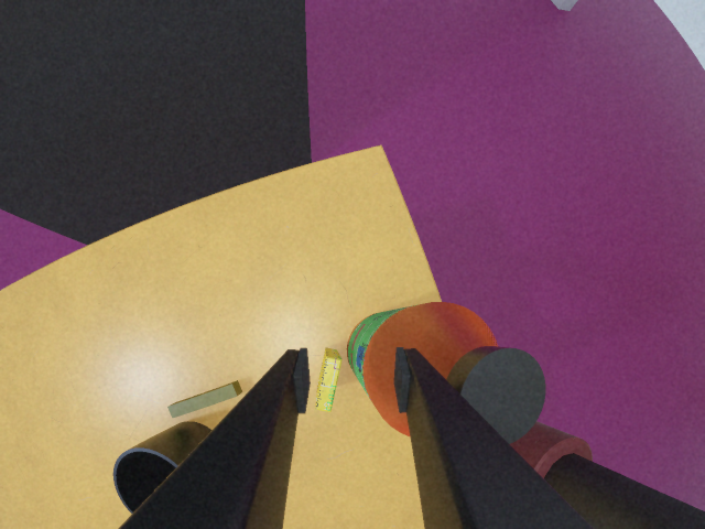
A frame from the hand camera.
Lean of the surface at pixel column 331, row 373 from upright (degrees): 90 degrees
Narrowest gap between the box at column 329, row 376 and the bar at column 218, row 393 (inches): 2.5 inches
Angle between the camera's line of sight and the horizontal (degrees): 79 degrees
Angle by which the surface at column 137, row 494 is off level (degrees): 88 degrees
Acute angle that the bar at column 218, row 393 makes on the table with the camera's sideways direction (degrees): 23 degrees
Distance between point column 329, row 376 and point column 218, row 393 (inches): 4.3 inches
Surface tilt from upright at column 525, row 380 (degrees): 90 degrees
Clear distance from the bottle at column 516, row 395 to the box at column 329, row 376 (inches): 0.3 inches
